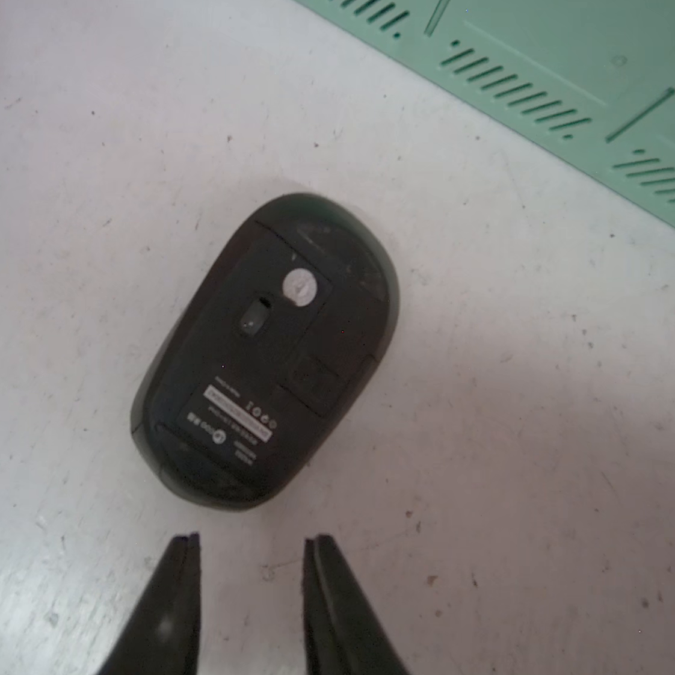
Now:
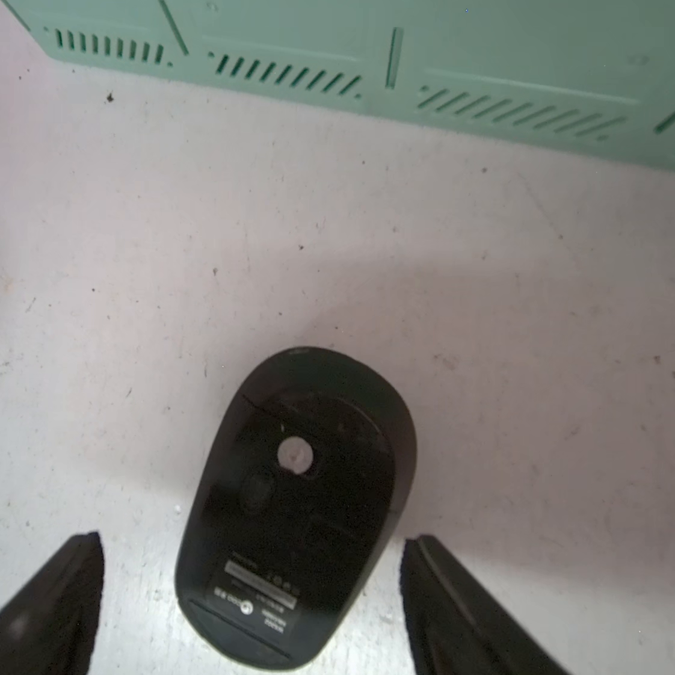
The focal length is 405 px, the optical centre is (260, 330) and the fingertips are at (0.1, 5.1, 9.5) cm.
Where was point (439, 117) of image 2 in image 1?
[454, 80]
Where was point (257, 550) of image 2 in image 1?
[241, 378]
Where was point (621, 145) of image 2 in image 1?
[578, 148]
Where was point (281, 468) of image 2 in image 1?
[284, 297]
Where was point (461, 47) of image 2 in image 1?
[502, 5]
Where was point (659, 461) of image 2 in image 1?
[564, 394]
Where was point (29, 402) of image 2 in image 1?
out of view
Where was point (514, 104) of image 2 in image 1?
[518, 82]
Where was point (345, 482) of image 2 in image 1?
[341, 323]
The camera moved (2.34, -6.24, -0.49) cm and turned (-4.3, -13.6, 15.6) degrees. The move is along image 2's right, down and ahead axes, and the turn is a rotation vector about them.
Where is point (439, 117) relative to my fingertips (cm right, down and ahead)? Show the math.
Match in image 1: (454, 80)
Lens distortion: small
Corrected for the turn = (454, 80) rotated by (4.3, 13.6, -15.6) degrees = (505, -72)
Disparity in y = -72 − 117 = -189 px
Pixels from centre = -72 − 330 = -402 px
Depth = (focal length × move down − pixels from centre × move ahead) / disparity = (405 × (-6.24) − (-402) × (-0.49)) / (-189) = (-2527.2 − 196.98) / (-189) = -2724.18 / (-189) = 14.4 cm
Right of the camera ≈ 6.4 cm
Down from the camera ≈ -7.1 cm
Offset = (right, down, depth) − fingertips = (6.4, -7.1, 14.4) − (0.1, 5.1, 9.5) = (6.3, -12.2, 4.9) cm
Between the fingers? no
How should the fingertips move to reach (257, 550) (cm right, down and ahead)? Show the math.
Match in image 1: (241, 378)
Lens distortion: small
Corrected for the turn = (241, 378) rotated by (4.3, 13.6, -15.6) degrees = (347, 338)
Disparity in y = 338 − 550 = -212 px
Pixels from centre = 338 − 330 = 8 px
Depth = (focal length × move down − pixels from centre × move ahead) / disparity = (405 × (-6.24) − 8 × (-0.49)) / (-212) = (-2527.2 − (-3.92)) / (-212) = -2523.28 / (-212) = 11.9 cm
Right of the camera ≈ -0.1 cm
Down from the camera ≈ 6.1 cm
Offset = (right, down, depth) − fingertips = (-0.1, 6.1, 11.9) − (0.1, 5.1, 9.5) = (-0.2, 1.0, 2.4) cm
Between the fingers? no
